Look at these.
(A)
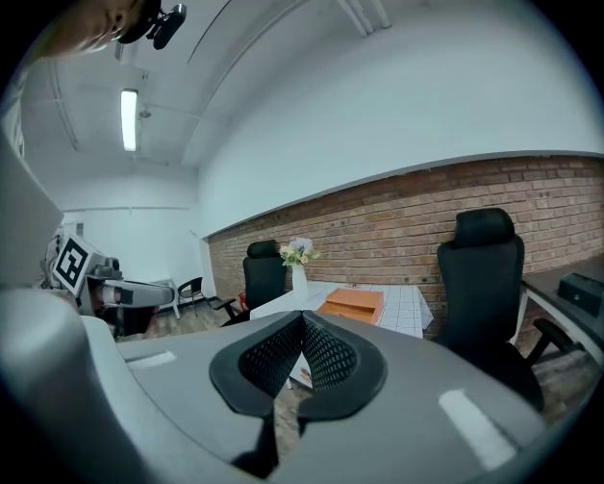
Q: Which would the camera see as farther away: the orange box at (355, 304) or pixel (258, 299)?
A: Pixel (258, 299).
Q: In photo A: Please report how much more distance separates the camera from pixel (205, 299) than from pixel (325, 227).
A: 156 cm.
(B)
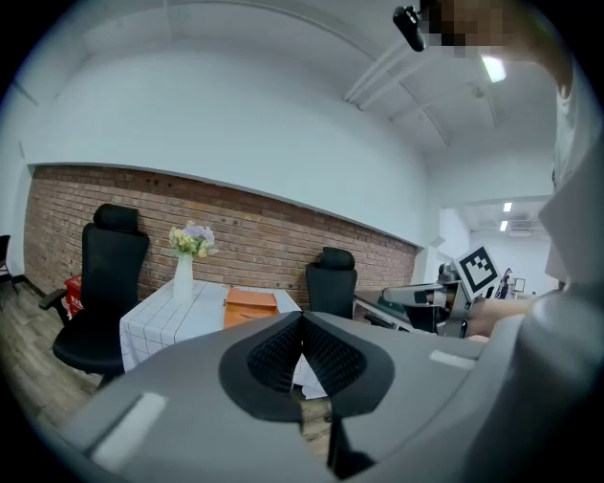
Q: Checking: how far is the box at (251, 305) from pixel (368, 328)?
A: 65 cm.
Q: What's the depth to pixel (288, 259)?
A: 112 cm.
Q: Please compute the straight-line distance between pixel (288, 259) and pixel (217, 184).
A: 76 cm.
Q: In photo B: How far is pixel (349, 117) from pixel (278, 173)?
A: 109 cm.
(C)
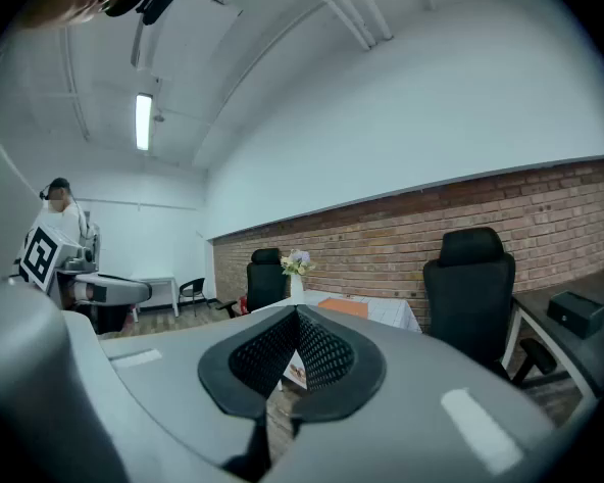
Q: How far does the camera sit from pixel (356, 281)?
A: 109 cm.
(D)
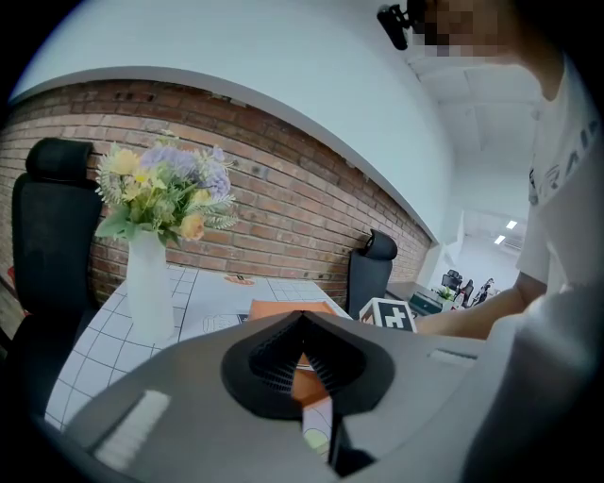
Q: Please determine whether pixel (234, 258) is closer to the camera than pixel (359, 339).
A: Nope.
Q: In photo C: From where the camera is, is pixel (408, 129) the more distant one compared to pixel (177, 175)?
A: Nope.
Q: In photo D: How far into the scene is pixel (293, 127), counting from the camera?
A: 52 cm.
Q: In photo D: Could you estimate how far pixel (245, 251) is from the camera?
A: 58 cm.
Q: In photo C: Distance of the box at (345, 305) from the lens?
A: 78 cm.
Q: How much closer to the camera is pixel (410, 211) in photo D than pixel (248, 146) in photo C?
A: 92 cm.
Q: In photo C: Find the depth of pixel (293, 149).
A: 130 cm.
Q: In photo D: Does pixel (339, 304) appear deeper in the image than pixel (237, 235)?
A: Yep.
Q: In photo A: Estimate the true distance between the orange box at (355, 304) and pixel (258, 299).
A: 105 cm.
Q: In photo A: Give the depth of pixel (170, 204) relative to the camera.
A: 243 cm.
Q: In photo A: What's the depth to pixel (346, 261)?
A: 101 cm.
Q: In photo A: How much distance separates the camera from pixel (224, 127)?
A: 192 cm.
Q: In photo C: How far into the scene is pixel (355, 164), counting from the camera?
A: 93 cm.
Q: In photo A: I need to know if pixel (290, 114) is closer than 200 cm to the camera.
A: Yep.
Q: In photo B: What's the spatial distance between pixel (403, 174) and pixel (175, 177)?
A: 238 cm.
